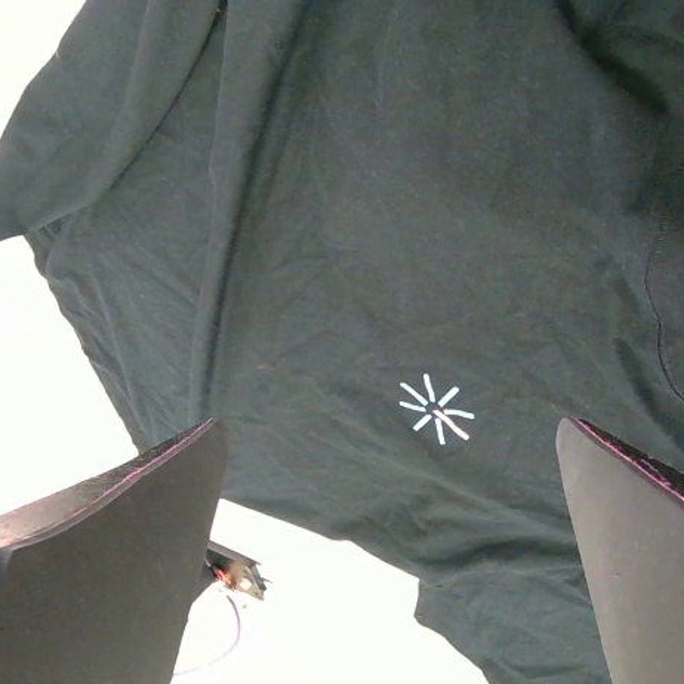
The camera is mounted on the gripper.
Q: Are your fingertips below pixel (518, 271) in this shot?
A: Yes.
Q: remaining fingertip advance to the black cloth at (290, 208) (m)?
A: 0.199 m more.
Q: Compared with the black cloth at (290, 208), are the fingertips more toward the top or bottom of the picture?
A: The fingertips are closer to the bottom edge than the black cloth at (290, 208).
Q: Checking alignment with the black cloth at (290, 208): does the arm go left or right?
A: I'm going with left.
